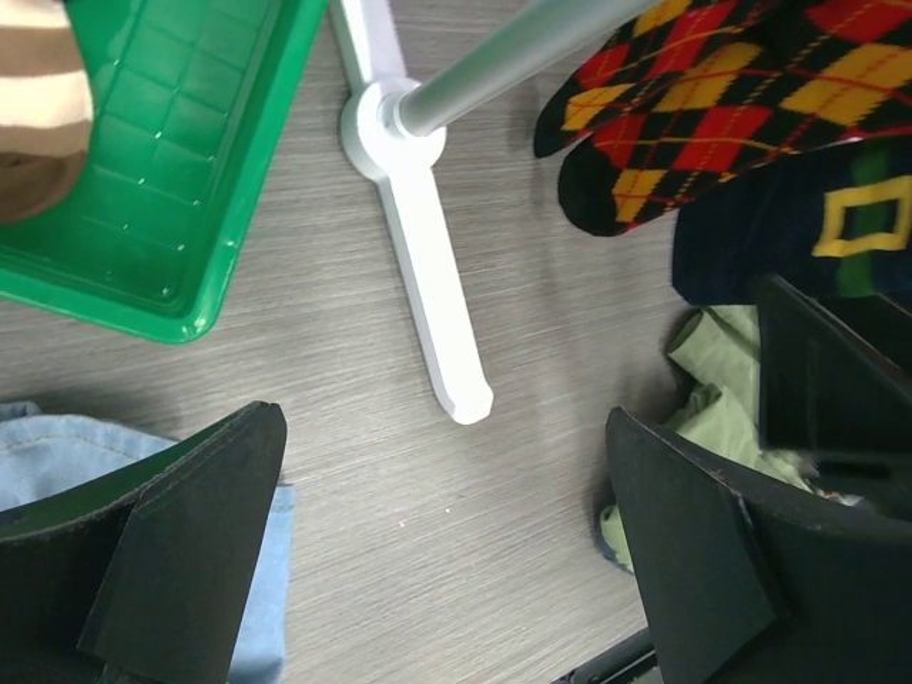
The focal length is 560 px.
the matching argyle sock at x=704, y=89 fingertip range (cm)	23.5
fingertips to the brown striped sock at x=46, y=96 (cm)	25.0
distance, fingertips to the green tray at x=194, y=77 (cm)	25.5
